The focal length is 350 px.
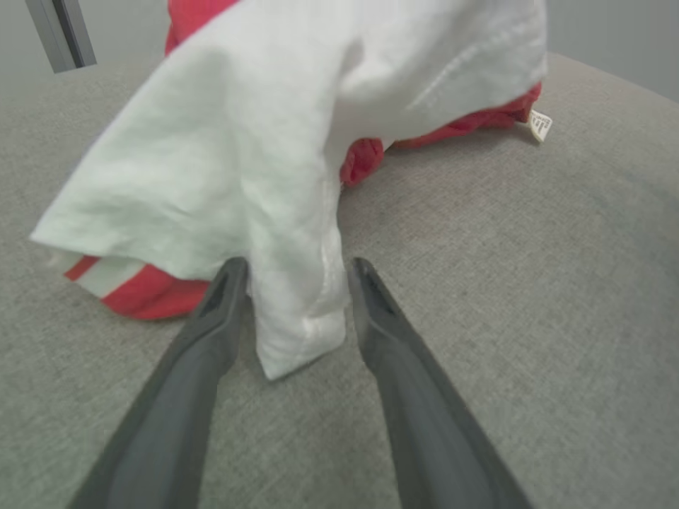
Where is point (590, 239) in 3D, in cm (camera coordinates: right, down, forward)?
(11.8, -0.7, 17.2)

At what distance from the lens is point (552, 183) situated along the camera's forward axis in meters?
0.195

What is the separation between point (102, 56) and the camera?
0.477 m

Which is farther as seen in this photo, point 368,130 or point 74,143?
point 74,143

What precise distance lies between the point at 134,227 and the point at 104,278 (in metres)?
0.021

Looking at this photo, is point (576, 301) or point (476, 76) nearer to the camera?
point (476, 76)

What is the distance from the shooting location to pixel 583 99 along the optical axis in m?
0.280

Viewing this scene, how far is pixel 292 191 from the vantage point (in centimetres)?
8.0

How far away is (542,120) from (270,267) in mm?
227

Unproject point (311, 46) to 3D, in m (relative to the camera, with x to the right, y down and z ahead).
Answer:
(-0.006, -0.046, 0.075)

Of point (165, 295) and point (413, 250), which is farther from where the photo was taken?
point (413, 250)

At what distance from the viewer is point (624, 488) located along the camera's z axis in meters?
0.108

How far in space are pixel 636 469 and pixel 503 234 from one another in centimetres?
9.2

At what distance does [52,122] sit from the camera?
0.557ft

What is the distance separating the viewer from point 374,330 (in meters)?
0.082

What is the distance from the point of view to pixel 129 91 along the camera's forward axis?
7.83 inches

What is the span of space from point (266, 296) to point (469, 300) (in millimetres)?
81

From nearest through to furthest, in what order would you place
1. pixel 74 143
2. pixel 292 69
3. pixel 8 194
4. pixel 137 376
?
1. pixel 292 69
2. pixel 137 376
3. pixel 8 194
4. pixel 74 143

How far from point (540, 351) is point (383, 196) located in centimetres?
8.5

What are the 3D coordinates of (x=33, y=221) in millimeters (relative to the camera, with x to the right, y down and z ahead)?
(-119, -13, 123)

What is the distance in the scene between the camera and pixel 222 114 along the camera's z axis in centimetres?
8.1

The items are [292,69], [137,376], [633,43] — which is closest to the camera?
[292,69]

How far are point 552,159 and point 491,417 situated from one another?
0.164 meters
